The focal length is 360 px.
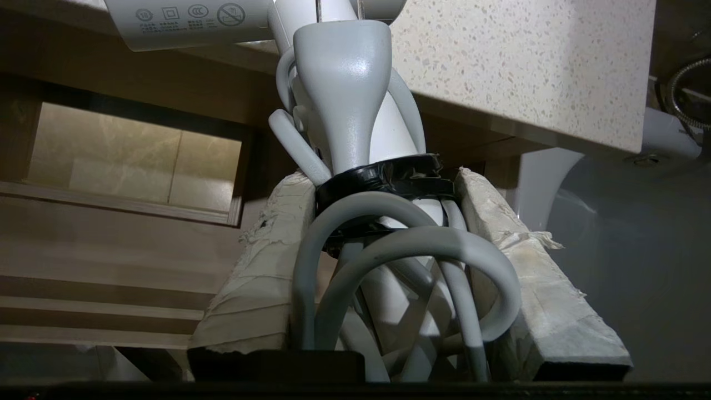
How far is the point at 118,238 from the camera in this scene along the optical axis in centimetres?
70.8

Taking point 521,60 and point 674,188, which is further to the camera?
point 674,188

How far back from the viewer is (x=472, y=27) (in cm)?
29.5

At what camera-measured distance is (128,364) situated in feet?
2.373

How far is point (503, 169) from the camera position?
1.895 feet

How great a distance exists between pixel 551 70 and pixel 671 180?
2.345 ft

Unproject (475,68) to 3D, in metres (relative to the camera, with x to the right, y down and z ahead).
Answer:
(0.097, -0.109, 0.294)

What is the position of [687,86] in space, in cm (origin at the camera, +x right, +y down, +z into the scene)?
(67.1, -23.0, 72.5)

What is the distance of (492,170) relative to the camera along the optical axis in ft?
1.900

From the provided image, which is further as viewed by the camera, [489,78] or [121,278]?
[121,278]

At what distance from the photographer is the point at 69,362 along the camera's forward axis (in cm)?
67.3

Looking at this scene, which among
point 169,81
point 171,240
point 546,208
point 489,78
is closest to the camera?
point 489,78

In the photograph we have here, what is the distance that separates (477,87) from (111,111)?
764 mm

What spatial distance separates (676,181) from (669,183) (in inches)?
0.46

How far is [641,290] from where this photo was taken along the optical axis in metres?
0.768

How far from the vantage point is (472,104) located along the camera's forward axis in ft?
0.958

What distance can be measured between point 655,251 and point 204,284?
1008 mm
